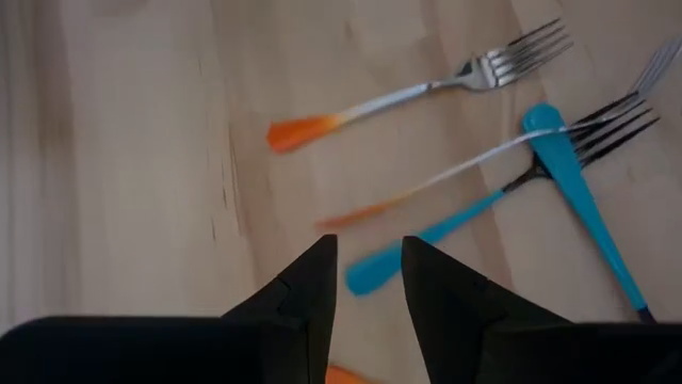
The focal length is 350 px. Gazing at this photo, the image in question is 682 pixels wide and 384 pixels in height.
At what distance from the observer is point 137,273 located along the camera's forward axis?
210 mm

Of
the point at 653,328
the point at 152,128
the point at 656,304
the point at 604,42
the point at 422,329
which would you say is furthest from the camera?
the point at 152,128

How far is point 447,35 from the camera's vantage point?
20.8cm

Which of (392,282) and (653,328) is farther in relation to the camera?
(392,282)

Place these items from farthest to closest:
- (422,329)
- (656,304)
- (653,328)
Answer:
(656,304)
(422,329)
(653,328)

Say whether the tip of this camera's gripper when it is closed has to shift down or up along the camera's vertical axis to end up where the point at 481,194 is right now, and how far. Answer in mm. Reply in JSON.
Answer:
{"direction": "up", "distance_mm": 20}

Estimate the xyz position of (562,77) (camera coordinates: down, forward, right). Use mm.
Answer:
(-67, 194, 125)

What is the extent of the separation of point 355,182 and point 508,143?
84 millimetres

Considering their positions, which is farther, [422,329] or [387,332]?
[387,332]

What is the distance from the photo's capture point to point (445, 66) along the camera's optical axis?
0.205m

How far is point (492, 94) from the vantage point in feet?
0.651

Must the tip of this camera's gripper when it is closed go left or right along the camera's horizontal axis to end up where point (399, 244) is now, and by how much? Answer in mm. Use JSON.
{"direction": "right", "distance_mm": 21}

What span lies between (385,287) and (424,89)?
116 mm

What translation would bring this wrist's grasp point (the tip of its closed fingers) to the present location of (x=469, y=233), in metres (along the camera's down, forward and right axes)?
(0.001, 0.078, 0.059)

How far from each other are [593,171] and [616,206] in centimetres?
2.1

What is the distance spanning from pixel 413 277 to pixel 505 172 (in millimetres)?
126

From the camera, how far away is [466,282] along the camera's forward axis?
2.90 inches

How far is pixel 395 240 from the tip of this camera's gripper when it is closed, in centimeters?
8.5

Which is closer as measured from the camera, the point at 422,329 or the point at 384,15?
the point at 422,329

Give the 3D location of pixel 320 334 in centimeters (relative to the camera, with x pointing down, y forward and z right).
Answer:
(3.0, 7.4, -0.5)

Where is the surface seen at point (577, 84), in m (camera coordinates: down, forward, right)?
(-0.063, 0.193, 0.132)

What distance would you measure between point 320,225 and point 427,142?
0.078m

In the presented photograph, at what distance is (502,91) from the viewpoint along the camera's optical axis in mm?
198

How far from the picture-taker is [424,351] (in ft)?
0.285

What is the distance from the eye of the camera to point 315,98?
0.213 meters

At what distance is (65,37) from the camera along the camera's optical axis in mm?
247

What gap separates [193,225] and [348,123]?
4.46 inches
